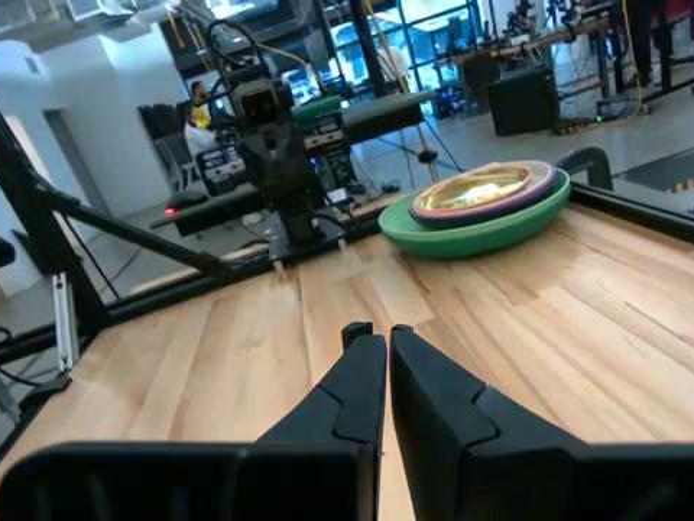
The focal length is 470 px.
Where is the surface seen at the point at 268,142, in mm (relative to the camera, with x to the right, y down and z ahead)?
(-97, -144, 574)

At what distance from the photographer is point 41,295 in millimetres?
4891

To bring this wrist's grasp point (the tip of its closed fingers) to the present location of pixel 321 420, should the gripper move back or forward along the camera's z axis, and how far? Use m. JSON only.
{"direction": "back", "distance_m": 0.046}

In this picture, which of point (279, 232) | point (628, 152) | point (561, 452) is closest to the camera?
point (561, 452)

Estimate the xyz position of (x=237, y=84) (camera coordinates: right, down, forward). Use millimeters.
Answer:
(-141, -227, 604)

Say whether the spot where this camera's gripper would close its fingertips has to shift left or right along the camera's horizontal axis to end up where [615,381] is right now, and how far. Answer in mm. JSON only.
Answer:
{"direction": "right", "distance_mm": 177}

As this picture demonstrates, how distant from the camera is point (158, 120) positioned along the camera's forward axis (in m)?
5.722

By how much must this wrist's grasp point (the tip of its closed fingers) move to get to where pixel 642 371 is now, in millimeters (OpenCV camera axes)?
(197, 58, 215)

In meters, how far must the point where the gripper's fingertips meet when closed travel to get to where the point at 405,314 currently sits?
0.391

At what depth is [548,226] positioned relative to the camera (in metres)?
0.585

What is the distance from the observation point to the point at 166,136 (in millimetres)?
5706

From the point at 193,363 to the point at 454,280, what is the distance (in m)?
0.320

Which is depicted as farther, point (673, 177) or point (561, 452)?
point (673, 177)

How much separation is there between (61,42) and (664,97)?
6400 mm

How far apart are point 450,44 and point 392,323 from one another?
5.357 metres

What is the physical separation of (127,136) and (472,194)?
20.041 ft

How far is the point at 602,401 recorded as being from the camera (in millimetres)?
310

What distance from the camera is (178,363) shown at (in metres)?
0.559

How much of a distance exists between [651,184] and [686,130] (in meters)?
1.041

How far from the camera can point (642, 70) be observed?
14.263ft

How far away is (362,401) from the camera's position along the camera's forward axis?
0.069 meters

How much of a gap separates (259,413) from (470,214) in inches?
13.18

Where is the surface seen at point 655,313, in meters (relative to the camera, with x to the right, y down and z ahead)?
(0.249, 0.043, 0.374)

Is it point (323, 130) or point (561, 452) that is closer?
point (561, 452)

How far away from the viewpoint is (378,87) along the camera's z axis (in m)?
1.575

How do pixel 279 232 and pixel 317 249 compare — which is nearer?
pixel 317 249

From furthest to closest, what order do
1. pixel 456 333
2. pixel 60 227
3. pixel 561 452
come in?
pixel 60 227, pixel 456 333, pixel 561 452
